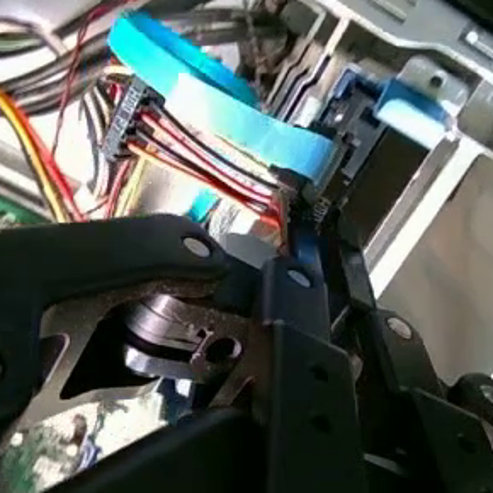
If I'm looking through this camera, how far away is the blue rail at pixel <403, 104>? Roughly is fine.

about 15 centimeters

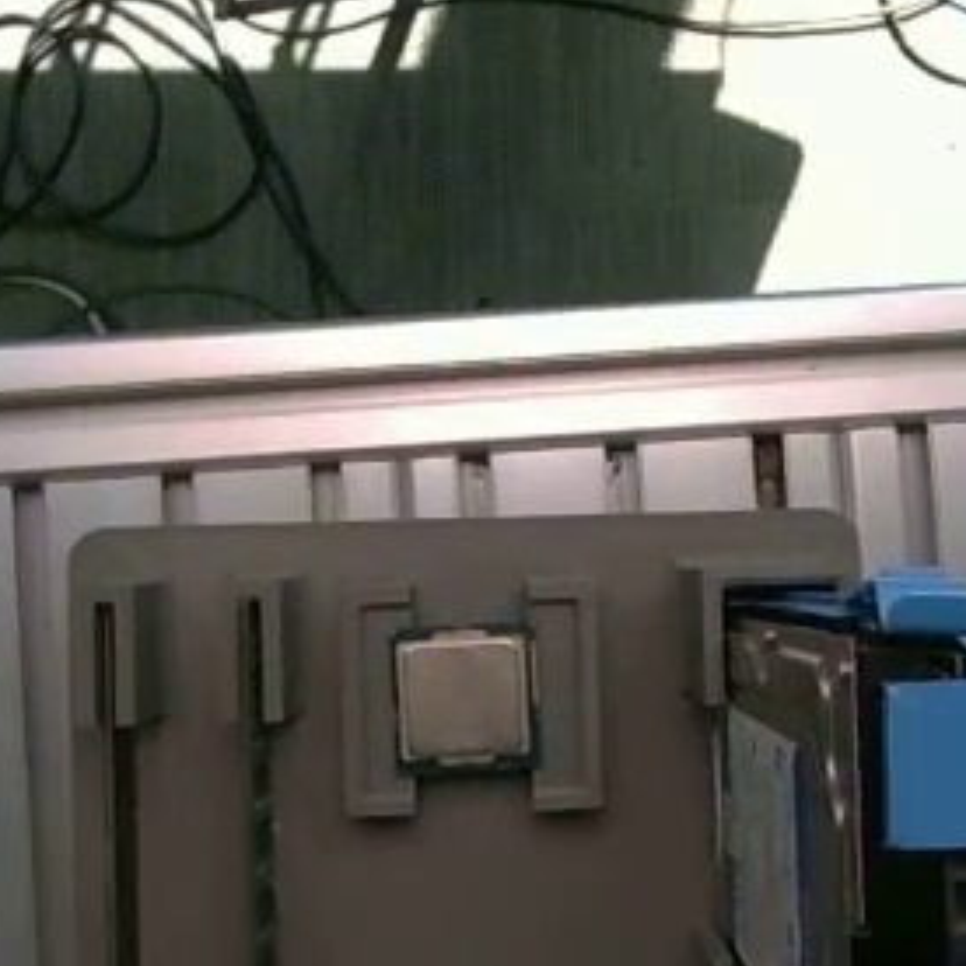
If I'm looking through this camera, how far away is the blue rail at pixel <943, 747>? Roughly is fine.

about 22 centimeters

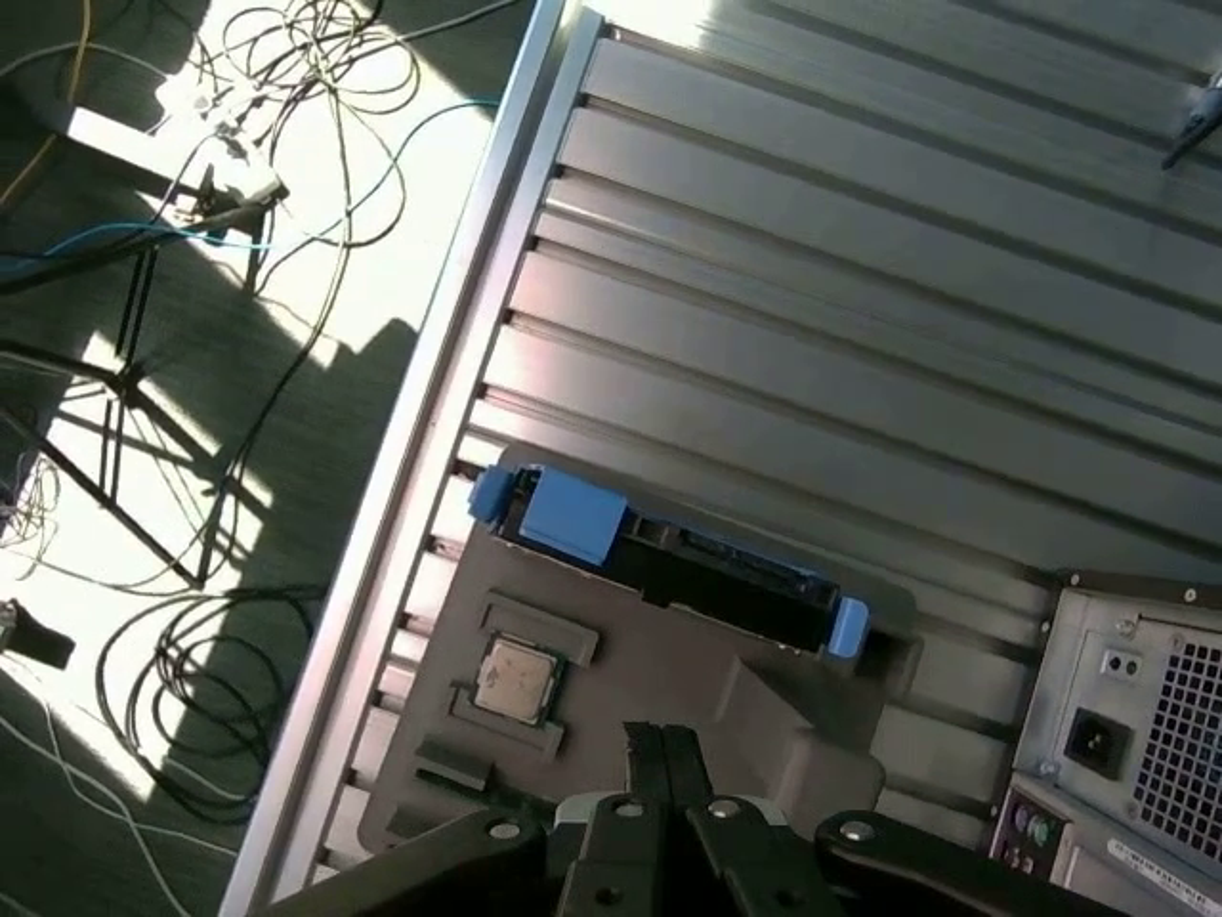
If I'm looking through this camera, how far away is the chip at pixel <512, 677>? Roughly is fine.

about 35 centimeters

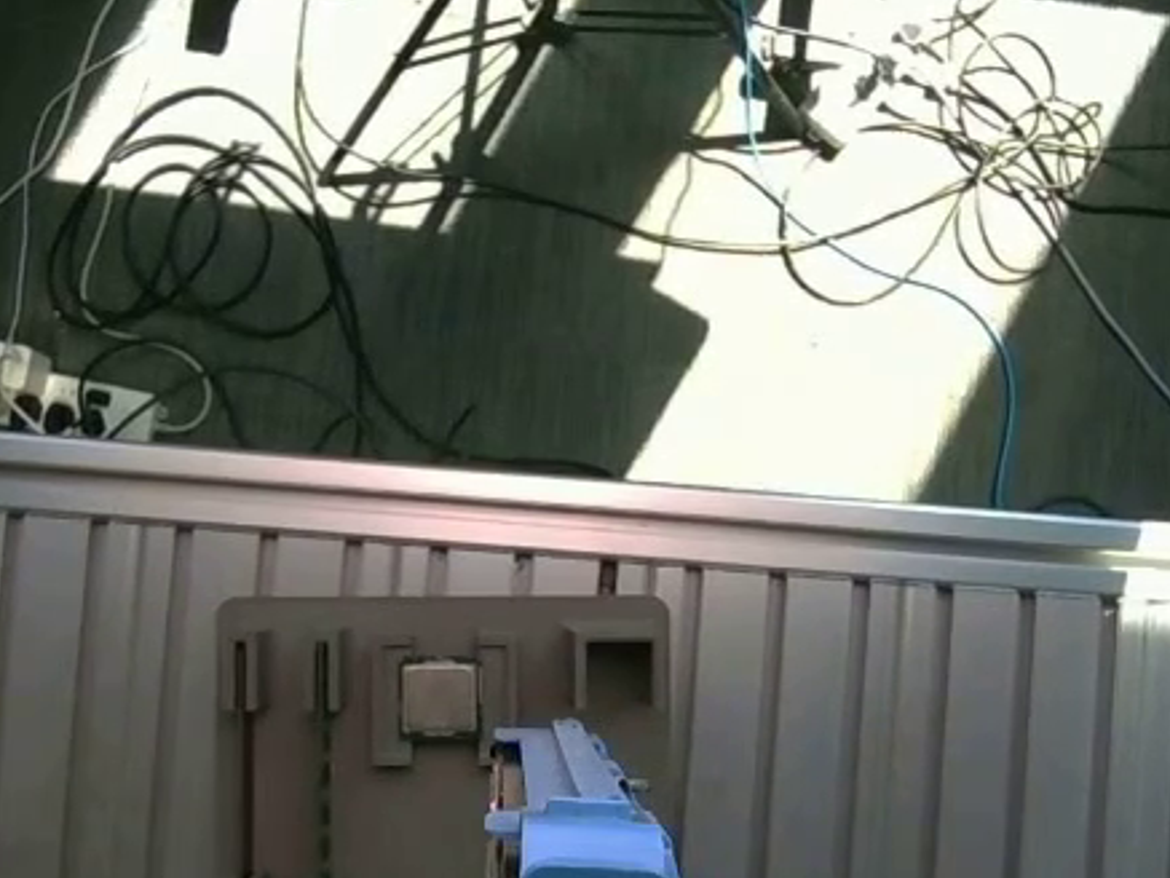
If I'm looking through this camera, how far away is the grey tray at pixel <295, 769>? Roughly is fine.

about 48 centimeters

